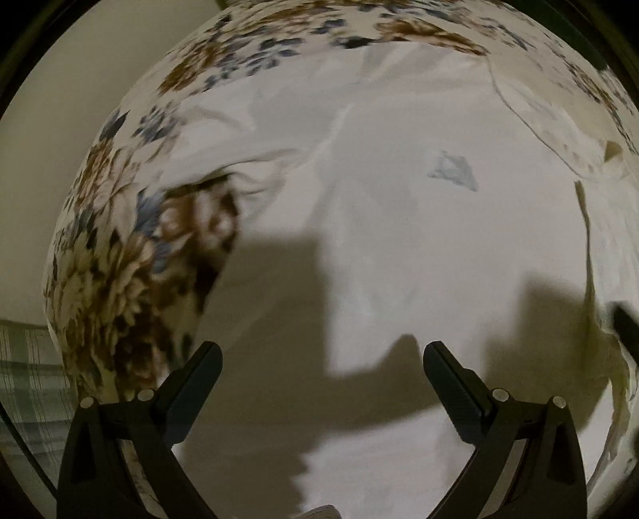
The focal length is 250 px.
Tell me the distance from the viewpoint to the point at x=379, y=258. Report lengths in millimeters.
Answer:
roughly 161 millimeters
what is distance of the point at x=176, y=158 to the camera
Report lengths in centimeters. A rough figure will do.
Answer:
roughly 23 centimeters
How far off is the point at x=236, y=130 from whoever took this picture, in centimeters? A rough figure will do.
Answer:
roughly 21 centimeters
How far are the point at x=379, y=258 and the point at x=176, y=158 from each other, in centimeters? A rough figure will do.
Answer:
roughly 25 centimeters
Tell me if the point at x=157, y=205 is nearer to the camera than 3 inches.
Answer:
no
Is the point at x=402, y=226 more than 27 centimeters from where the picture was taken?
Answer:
no
